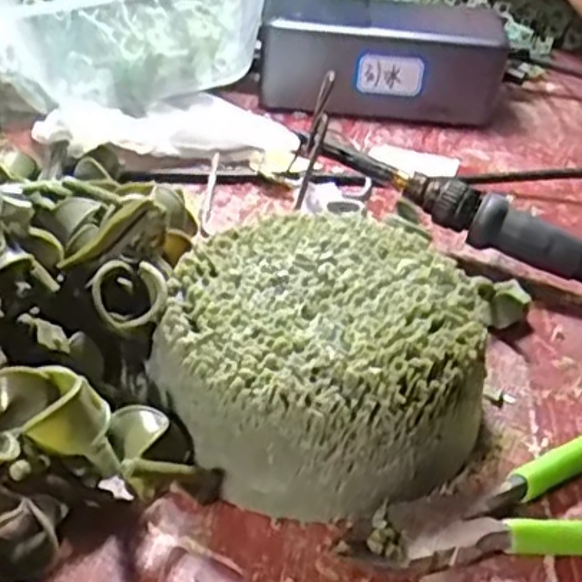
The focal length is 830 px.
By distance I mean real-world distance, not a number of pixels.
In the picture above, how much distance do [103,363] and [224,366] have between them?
0.053 meters

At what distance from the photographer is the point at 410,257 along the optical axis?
0.276 metres

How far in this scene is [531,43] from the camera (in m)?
0.557

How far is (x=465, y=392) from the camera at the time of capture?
0.803ft

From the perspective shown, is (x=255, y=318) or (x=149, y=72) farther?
(x=149, y=72)

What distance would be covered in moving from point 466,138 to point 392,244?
7.64 inches

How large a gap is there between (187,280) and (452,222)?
5.15 inches

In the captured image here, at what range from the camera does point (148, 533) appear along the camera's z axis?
0.235 m

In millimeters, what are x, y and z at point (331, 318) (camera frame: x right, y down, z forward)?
(12, 8, 251)

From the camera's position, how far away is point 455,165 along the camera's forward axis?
0.430 m

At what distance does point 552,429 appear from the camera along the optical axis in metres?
0.283

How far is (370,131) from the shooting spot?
0.450 meters

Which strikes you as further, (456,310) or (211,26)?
(211,26)

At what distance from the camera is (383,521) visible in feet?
0.774

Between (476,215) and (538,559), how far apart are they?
15.1cm

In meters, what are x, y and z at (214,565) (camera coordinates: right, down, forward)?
(-0.022, 0.078, 0.230)

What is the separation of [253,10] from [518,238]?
0.559ft

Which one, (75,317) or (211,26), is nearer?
(75,317)

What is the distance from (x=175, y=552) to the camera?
0.760ft

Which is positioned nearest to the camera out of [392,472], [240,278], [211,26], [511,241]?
[392,472]

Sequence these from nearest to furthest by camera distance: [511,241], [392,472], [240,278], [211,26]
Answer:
1. [392,472]
2. [240,278]
3. [511,241]
4. [211,26]

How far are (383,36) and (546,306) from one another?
0.578 feet

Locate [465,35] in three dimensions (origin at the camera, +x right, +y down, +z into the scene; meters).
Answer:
(0.092, -0.135, 0.444)
